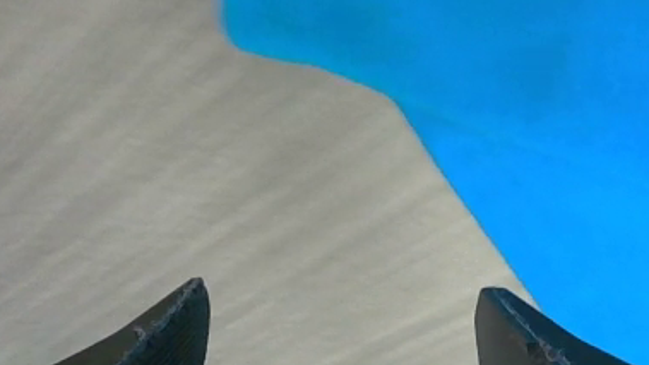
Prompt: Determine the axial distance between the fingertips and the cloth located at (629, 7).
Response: Around 8.8 cm forward.

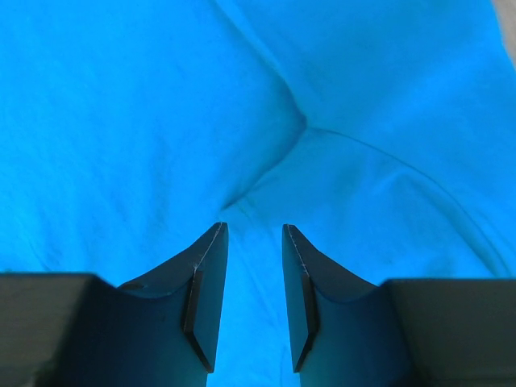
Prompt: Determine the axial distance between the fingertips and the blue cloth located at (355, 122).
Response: Around 5.9 cm forward.

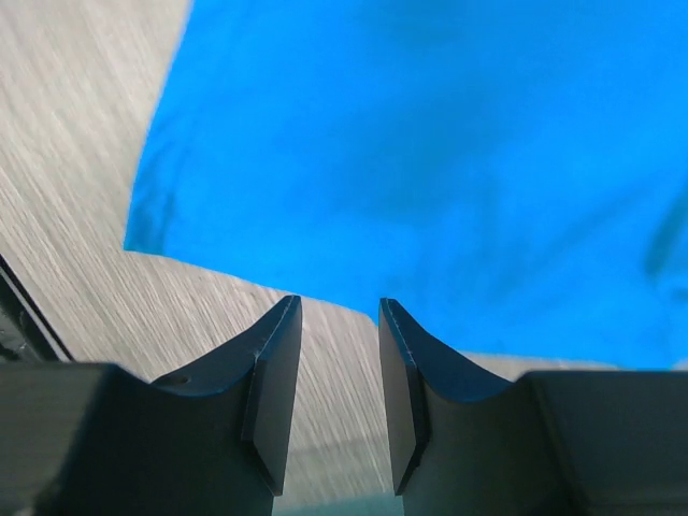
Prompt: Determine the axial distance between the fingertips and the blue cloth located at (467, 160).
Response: Around 8.4 cm forward.

